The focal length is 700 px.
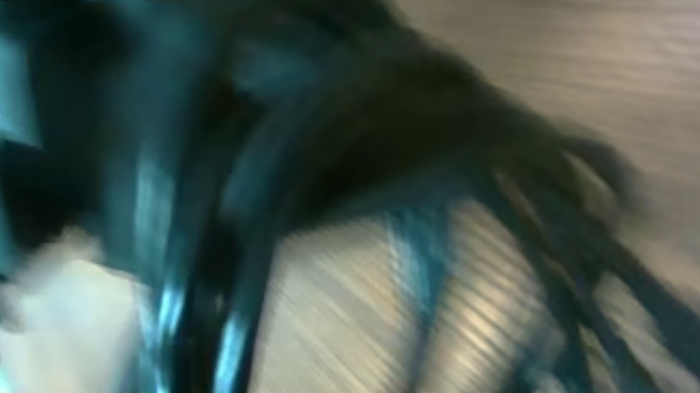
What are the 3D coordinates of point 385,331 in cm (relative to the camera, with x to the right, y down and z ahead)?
(1.2, 5.1, 26.5)

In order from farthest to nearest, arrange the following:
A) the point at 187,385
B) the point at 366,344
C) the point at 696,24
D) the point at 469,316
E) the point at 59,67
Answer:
the point at 366,344
the point at 469,316
the point at 696,24
the point at 59,67
the point at 187,385

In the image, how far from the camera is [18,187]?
0.377 ft

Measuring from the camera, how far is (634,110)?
0.677 ft

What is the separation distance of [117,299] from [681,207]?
0.369m

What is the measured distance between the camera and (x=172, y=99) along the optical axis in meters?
0.114

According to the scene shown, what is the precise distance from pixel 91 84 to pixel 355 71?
0.148 feet

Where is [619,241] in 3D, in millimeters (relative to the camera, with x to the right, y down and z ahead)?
(72, 13, 204)

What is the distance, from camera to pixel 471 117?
13.0 cm

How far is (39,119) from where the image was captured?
108mm

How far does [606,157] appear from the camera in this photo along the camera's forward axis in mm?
210

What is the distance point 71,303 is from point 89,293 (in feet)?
0.138

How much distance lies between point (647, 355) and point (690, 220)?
36mm

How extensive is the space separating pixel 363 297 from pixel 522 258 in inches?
2.89

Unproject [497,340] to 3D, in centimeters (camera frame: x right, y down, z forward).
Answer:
(4.5, 4.6, 22.9)

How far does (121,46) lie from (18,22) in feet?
0.059

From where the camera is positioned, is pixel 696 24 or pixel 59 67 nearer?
pixel 59 67

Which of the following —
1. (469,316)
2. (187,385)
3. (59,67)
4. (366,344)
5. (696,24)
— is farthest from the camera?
(366,344)

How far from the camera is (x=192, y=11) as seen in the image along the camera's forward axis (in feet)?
0.381

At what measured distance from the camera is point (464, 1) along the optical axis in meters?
0.257

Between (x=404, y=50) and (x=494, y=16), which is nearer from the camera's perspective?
(x=404, y=50)

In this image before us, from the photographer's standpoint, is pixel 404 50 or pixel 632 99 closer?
pixel 404 50

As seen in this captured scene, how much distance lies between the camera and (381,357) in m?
0.266
